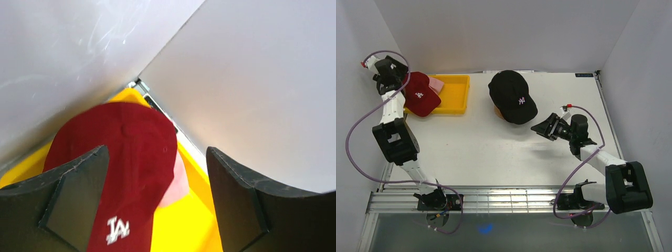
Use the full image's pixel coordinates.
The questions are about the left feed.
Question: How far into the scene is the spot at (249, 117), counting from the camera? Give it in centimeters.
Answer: 39.0 cm.

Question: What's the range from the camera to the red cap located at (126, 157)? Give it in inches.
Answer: 9.0 in.

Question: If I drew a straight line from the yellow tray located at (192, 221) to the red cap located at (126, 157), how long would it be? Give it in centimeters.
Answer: 27.6 cm.

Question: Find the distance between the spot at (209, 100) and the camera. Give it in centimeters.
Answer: 41.8 cm.

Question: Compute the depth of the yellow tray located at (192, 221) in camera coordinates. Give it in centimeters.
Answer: 42.9 cm.

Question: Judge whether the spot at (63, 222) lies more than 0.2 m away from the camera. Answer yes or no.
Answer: No.

